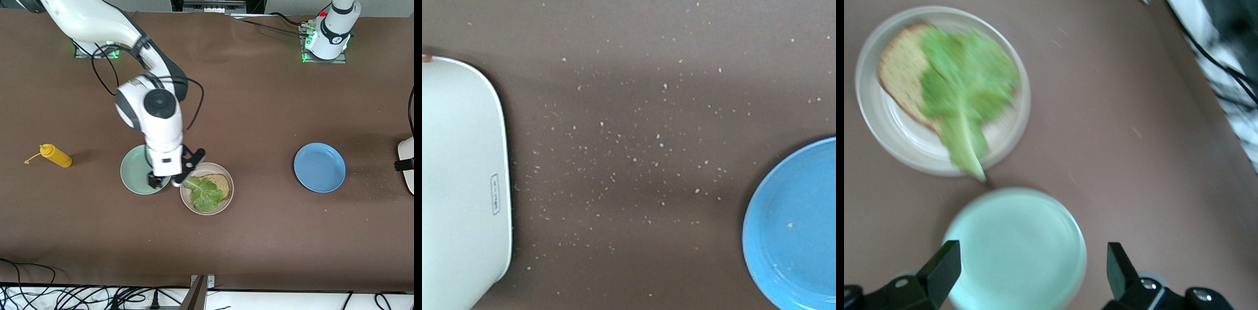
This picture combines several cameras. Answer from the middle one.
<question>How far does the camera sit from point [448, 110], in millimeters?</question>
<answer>372 mm.</answer>
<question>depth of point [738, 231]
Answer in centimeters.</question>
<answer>45.2 cm.</answer>
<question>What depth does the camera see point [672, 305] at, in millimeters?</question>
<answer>489 mm.</answer>
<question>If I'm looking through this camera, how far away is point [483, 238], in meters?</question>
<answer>0.424 m.</answer>
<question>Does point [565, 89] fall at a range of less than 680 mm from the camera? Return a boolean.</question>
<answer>True</answer>
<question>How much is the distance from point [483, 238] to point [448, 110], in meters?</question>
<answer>0.118 m.</answer>
